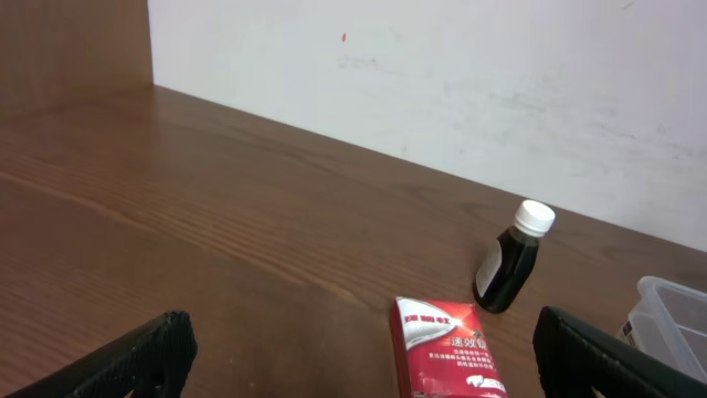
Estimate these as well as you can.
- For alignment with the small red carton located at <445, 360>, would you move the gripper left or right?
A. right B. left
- A.
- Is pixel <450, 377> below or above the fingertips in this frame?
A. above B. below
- B.
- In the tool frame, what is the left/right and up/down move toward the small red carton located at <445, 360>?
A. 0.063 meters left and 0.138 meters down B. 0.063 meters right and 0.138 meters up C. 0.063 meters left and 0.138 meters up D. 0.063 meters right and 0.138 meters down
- D.
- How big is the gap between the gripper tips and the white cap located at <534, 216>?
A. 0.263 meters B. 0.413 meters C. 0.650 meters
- A.
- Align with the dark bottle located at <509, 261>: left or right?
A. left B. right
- B.
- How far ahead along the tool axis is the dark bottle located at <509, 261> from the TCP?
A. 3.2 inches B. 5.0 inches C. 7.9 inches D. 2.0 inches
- C.
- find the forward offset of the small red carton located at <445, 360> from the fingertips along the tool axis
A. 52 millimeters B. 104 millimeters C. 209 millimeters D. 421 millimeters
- B.
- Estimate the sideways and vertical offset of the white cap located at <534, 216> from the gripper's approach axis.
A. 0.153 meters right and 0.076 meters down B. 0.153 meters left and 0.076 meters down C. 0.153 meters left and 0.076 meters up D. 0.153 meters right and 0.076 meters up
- A.
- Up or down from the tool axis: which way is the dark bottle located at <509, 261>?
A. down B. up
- A.
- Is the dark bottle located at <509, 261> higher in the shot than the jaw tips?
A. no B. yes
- B.
